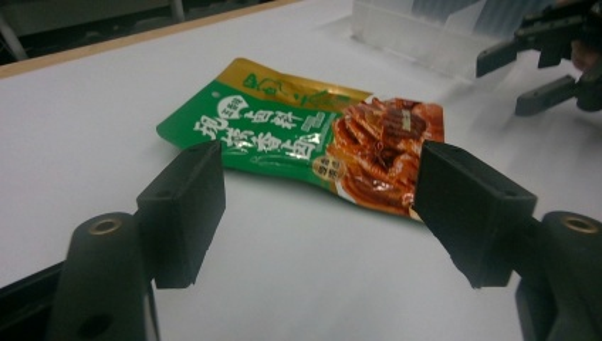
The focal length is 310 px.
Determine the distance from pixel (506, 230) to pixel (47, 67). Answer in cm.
Estimated: 42.8 centimetres.
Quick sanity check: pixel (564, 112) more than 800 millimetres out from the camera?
no
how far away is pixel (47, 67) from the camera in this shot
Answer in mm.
Maybe 328 millimetres.
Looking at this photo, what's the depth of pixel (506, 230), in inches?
2.9 inches or so.
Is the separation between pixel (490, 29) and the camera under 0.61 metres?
yes
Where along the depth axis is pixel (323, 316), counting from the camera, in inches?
Around 6.6 inches.
